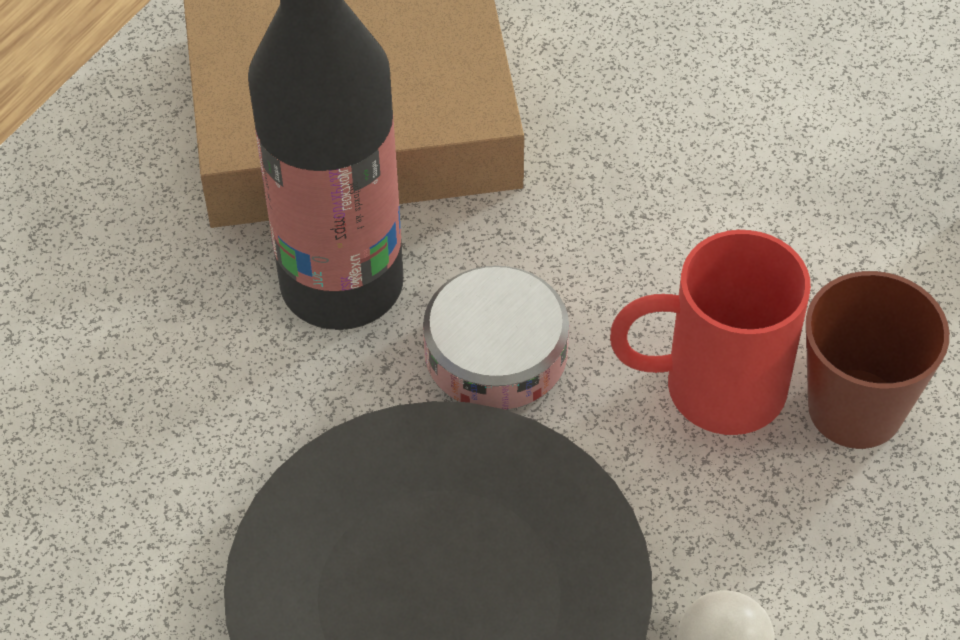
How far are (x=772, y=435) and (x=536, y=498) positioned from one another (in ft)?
0.475

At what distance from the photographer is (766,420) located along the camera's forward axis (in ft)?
3.761

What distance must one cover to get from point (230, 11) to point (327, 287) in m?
0.223

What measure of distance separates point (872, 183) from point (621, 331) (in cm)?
24.0

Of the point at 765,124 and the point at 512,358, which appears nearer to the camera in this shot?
the point at 512,358

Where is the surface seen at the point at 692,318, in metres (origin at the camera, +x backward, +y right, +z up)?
(-1.080, 0.115, 0.001)

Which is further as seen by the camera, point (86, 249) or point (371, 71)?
point (86, 249)

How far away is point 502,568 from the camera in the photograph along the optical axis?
3.593ft

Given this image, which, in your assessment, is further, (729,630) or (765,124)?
(765,124)

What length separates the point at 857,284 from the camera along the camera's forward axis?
1.116m

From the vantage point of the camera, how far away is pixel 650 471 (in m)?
1.135

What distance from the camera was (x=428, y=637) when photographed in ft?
3.515

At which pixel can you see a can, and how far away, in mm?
(496, 337), 1146 mm

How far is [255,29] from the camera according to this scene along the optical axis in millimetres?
1263

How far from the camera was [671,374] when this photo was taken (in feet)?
3.774

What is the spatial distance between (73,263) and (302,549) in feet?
0.835

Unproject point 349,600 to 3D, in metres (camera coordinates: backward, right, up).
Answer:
(-1.085, -0.071, -0.153)

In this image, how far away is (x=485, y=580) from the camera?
1091 millimetres

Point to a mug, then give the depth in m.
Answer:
(715, 355), 1.088 m
